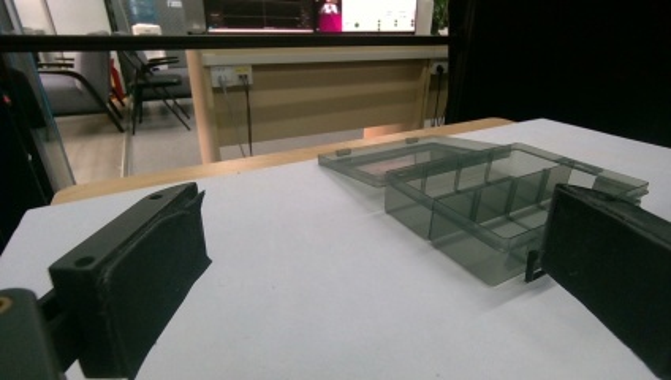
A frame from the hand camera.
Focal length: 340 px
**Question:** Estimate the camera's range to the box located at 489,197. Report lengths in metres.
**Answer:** 0.302

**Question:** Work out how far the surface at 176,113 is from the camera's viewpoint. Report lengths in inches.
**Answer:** 133.8

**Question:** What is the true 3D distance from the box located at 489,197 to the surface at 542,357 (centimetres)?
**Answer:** 14.3

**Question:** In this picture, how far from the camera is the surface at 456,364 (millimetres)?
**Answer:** 185

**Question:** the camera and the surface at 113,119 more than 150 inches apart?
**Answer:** nope

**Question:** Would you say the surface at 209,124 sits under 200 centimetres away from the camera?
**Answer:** yep

